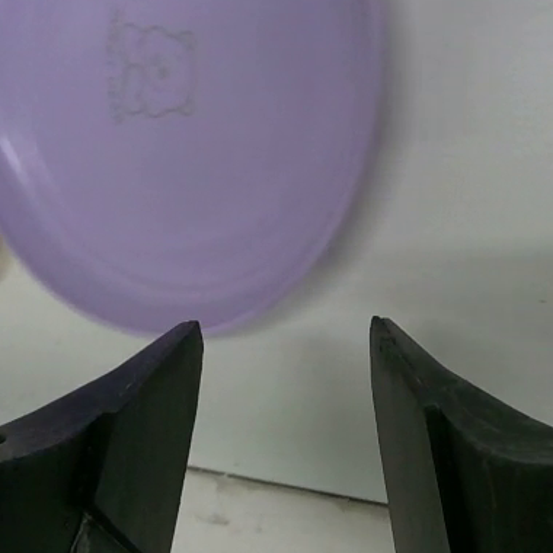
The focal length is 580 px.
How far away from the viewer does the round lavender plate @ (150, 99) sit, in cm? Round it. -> It's 22 cm away.
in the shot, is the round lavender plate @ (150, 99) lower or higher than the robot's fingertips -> In the shot, the round lavender plate @ (150, 99) appears higher than the robot's fingertips.
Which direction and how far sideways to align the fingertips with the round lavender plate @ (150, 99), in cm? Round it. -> 5 cm to the left.
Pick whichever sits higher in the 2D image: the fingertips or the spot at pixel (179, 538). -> The fingertips are higher in the 2D image.
